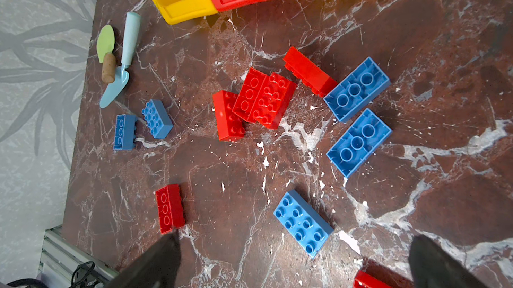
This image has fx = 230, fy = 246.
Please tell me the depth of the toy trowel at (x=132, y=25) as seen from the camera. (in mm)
480 mm

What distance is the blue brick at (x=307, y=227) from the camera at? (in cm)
25.6 cm

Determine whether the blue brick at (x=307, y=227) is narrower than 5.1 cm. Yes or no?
yes

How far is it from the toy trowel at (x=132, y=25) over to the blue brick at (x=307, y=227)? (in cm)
49.8 cm

